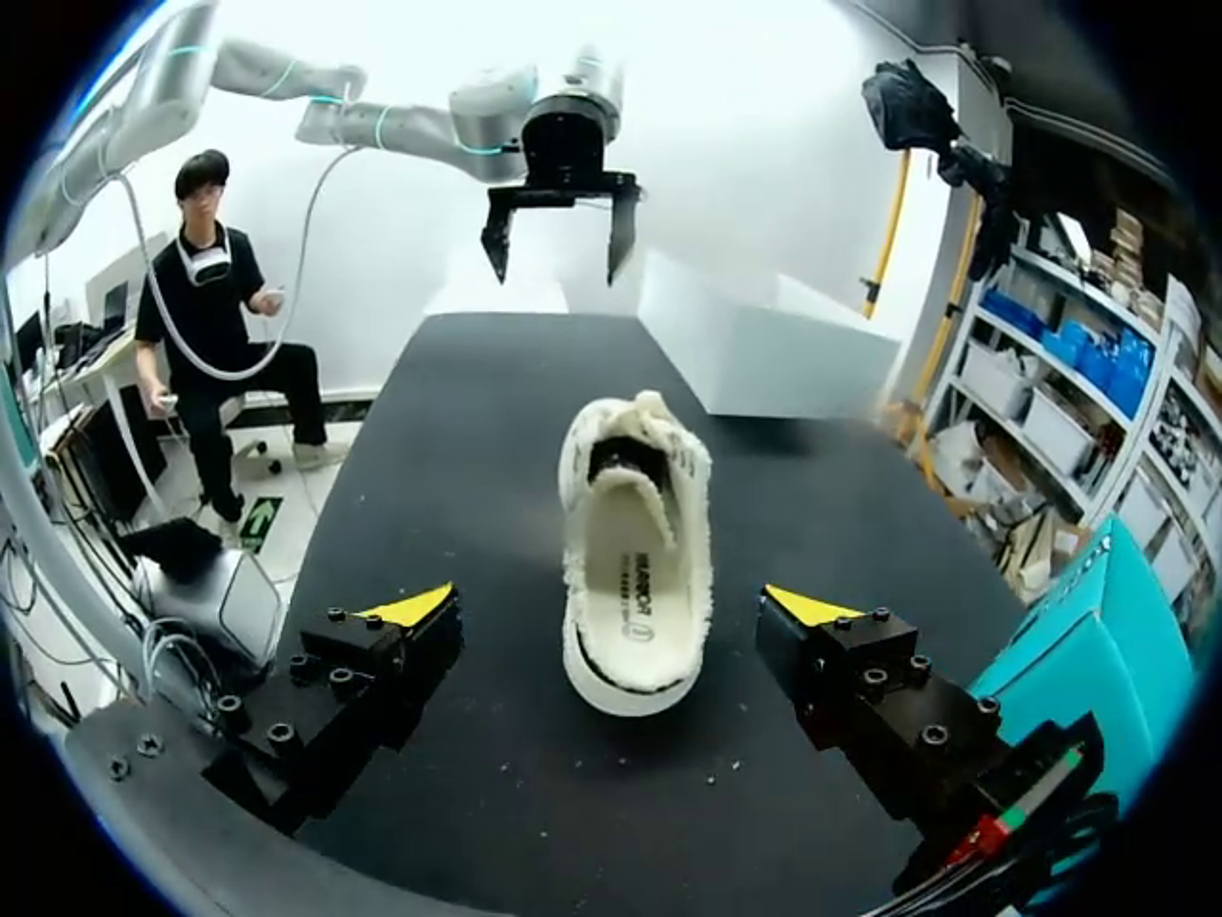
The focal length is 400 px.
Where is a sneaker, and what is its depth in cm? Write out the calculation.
Location: (631, 530)
Edges: (563, 555), (708, 552)
Size in the image = √((708 - 563)² + (555 - 552)²) = 145 px
Real size ≈ 7.8 cm
Depth = focal length × real size / size in the image = 400 × 7.8 / 145 = 21.5 cm
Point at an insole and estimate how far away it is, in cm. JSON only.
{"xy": [638, 625], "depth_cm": 20.1}
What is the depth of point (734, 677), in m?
0.208
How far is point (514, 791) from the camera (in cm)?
13.9
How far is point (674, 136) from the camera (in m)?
1.186
